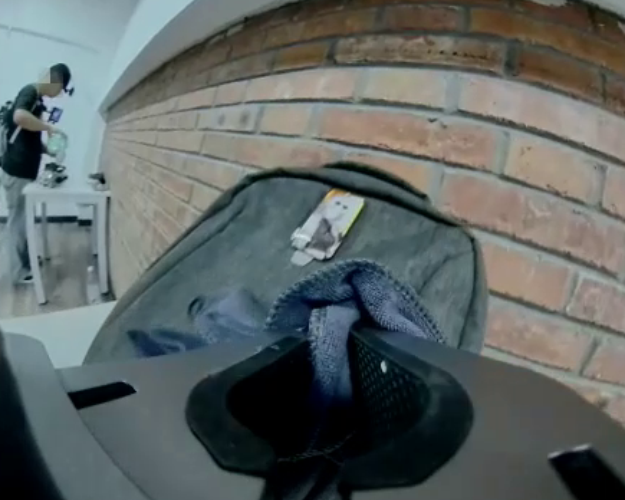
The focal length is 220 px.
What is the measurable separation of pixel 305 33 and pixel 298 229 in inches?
13.85

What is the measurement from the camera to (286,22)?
281 millimetres

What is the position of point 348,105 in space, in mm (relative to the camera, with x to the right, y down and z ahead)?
(45, -189, 245)

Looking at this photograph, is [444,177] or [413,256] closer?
[413,256]

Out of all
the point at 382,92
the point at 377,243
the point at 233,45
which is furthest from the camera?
the point at 233,45

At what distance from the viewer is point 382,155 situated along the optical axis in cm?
23.1

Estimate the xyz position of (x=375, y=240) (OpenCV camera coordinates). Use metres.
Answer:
(0.048, -0.007, 0.163)

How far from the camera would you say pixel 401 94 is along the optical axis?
0.206m

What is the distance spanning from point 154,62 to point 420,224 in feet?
3.445

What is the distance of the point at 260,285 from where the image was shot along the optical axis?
168mm

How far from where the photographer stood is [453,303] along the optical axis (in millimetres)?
114

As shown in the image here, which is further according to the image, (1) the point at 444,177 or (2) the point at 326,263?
(1) the point at 444,177

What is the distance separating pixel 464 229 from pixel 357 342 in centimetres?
11.6

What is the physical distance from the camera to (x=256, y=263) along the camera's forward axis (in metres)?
0.186

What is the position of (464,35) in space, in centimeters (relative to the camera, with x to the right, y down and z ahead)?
(17.8, -25.2, 14.6)

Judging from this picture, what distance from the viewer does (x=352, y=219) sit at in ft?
0.590

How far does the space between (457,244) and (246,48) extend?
539 millimetres

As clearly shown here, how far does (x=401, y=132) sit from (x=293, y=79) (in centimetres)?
20.8

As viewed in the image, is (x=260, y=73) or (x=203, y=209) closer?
(x=260, y=73)

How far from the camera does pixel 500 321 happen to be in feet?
0.590

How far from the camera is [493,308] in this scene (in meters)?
0.184

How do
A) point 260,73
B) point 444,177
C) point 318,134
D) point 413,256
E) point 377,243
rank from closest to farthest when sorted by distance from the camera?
point 413,256
point 377,243
point 444,177
point 318,134
point 260,73

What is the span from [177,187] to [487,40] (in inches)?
27.17
